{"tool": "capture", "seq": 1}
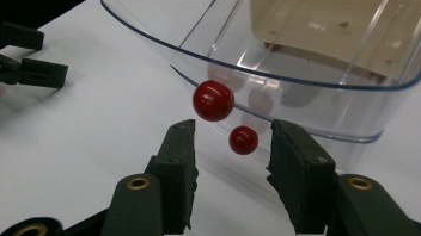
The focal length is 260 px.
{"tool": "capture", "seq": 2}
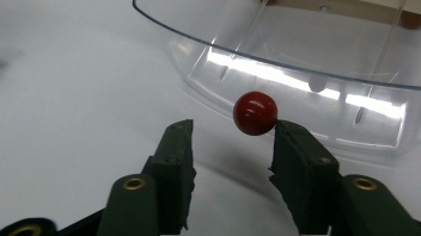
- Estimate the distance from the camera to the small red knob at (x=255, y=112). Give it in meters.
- 0.099 m
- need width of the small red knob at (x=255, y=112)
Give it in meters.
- 0.017 m
